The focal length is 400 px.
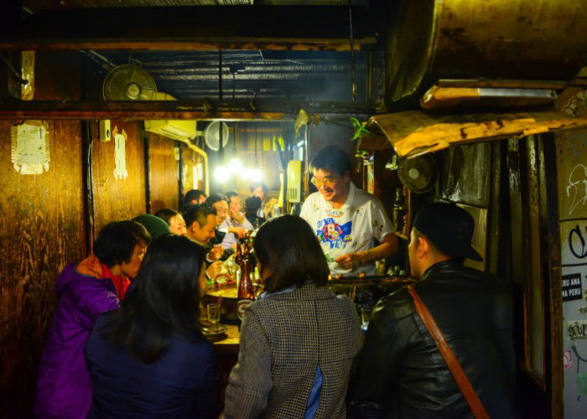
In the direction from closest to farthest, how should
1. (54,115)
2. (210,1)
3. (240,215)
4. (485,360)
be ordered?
1. (485,360)
2. (54,115)
3. (210,1)
4. (240,215)

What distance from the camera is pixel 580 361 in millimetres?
2949

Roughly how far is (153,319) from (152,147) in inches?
315

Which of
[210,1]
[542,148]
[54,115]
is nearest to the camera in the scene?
[542,148]

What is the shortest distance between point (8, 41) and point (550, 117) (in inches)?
162

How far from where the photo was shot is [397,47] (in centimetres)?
341

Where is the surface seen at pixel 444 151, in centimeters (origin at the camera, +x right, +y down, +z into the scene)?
(202, -78, 538)

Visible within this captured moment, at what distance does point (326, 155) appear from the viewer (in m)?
4.95

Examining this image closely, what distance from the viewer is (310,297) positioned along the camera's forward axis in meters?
2.24

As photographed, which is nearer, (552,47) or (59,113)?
(552,47)

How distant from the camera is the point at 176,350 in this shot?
2.09 metres

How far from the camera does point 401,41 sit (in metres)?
3.29

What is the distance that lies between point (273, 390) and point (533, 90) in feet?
8.02

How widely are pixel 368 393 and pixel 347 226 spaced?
9.29 feet

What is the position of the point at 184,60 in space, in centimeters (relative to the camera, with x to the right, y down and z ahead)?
(-192, -263, 712)

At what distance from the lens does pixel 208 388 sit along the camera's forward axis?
2.19 meters

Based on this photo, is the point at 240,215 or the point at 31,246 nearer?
the point at 31,246

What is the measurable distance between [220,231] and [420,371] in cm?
723

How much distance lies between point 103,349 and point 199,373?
517mm

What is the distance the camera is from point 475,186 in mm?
4195

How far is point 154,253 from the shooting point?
223cm

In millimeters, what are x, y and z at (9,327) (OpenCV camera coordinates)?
(-3041, 1262, 4324)

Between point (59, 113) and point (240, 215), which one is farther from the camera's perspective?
point (240, 215)
